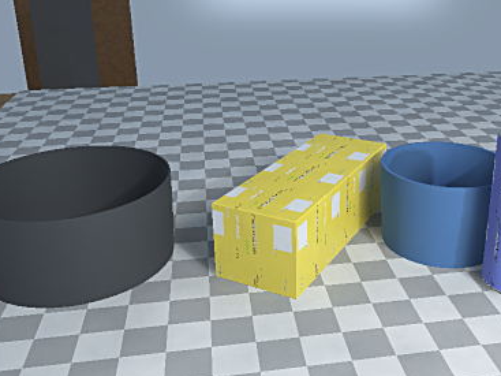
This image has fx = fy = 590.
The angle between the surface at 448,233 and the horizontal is 87 degrees.
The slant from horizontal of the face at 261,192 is 0 degrees.
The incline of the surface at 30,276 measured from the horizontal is 88 degrees.
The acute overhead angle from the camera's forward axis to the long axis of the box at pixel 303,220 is 33 degrees.
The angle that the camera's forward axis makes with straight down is 67 degrees.
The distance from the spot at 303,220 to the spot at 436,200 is 0.12 m.
